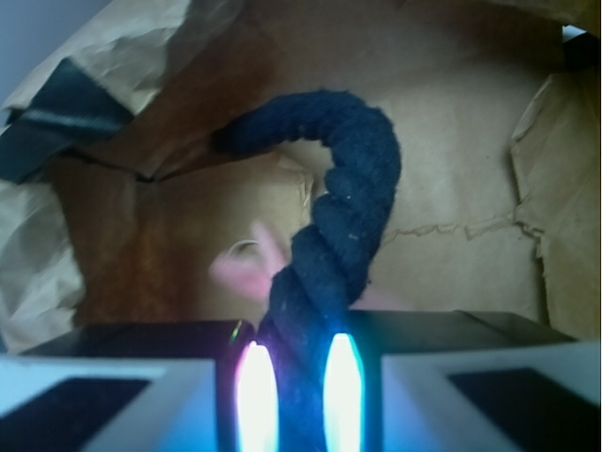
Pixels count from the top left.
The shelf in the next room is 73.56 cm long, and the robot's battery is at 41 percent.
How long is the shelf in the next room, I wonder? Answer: 73.56 cm
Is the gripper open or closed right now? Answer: It is closed around the object it's holding.
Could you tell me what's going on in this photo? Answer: A gripper with brightly glowing fingertips holds a twisted dark blue rope over crumpled brown paper, with a blurry pink object behind it.
I need to know which of the spot at 596,266 and the spot at 155,197 is farther from the camera. Answer: spot at 155,197
Could you work out the distance between the spot at 186,251 and the blurred pink plush at 246,268? (Unit: cm) Digits only. Answer: 3.9
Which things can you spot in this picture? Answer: Dark blue rope, gripper jaws, brown paper, blurry pink object, dark strip
Tell me the distance from the viewpoint to the blurred pink plush at 246,268. (Unit: cm) Digits only. Answer: 17.2
